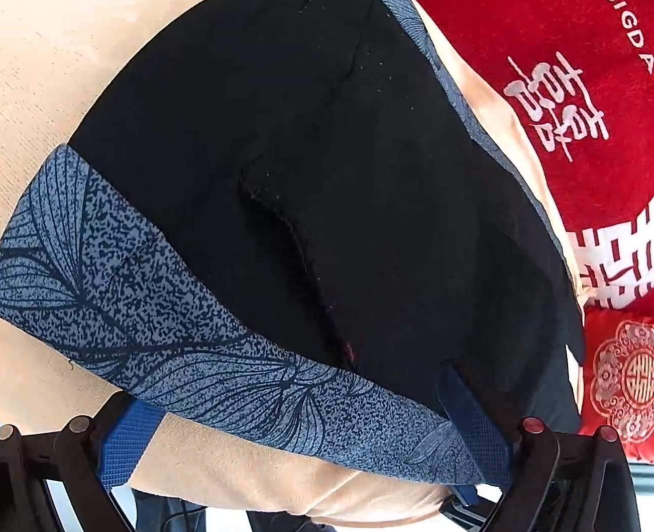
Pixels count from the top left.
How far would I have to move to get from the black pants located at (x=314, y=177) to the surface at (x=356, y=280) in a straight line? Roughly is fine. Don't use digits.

five centimetres

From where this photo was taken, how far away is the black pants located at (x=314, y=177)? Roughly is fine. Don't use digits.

twelve centimetres

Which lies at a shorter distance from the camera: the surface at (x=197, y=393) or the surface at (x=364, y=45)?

the surface at (x=197, y=393)

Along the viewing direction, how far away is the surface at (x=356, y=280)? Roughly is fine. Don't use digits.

thirteen centimetres

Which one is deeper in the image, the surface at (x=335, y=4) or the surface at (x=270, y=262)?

the surface at (x=335, y=4)

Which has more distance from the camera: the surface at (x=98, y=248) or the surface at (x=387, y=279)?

the surface at (x=387, y=279)

